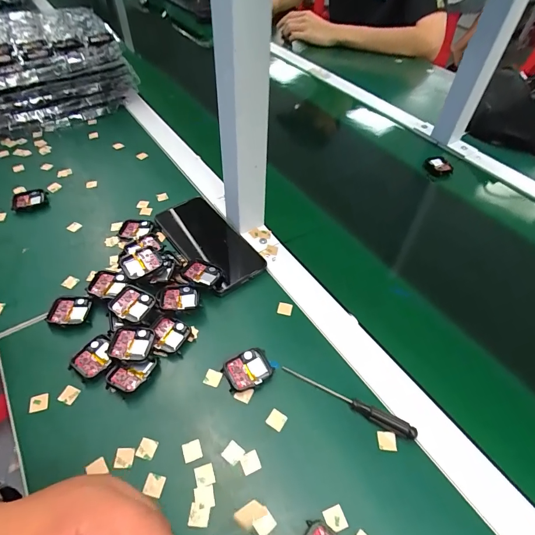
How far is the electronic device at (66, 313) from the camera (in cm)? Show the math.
Edge pixels: (48, 312), (89, 312)
True size across the line of sight ≈ 4.6 cm
Size in pixels = 89 − 48 = 41 px
Focal length ≈ 350 px
Distance = focal length × true size ÷ size in pixels = 350 × 4.6 ÷ 41 = 39.3 cm
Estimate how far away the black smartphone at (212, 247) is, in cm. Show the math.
Edge pixels: (173, 207), (246, 281)
True size across the line of sight ≈ 13.8 cm
Size in pixels = √((246 − 173)² + (281 − 207)²) = 104 px
Distance = focal length × true size ÷ size in pixels = 350 × 13.8 ÷ 104 = 46.4 cm
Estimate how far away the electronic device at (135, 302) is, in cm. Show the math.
Edge pixels: (143, 290), (120, 319)
True size across the line of sight ≈ 4.0 cm
Size in pixels = √((143 − 120)² + (319 − 290)²) = 37 px
Distance = focal length × true size ÷ size in pixels = 350 × 4.0 ÷ 37 = 37.8 cm
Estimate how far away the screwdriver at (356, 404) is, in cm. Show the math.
Edge pixels: (282, 369), (417, 436)
True size across the line of sight ≈ 14.4 cm
Size in pixels = √((417 − 282)² + (436 − 369)²) = 151 px
Distance = focal length × true size ÷ size in pixels = 350 × 14.4 ÷ 151 = 33.4 cm
